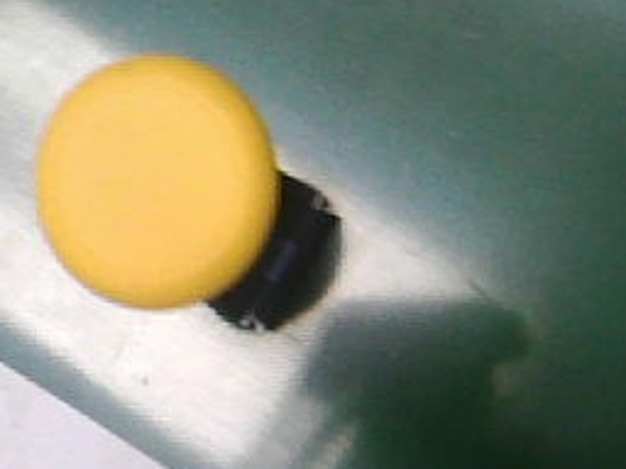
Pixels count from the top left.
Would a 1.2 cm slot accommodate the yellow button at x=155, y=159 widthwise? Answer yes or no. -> No.
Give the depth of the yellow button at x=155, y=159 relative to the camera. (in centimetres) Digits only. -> 13.7
